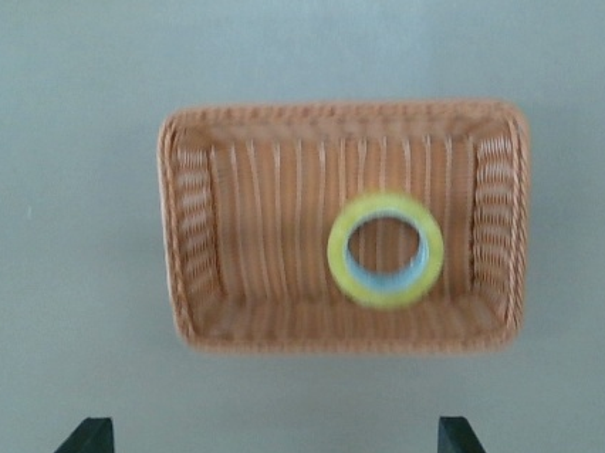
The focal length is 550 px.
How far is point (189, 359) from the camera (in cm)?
62.2
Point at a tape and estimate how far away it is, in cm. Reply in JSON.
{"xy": [375, 290], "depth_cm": 53.7}
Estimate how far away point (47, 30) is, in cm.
55.8
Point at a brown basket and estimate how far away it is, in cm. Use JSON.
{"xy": [256, 179], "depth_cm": 57.1}
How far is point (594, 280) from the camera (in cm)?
58.3
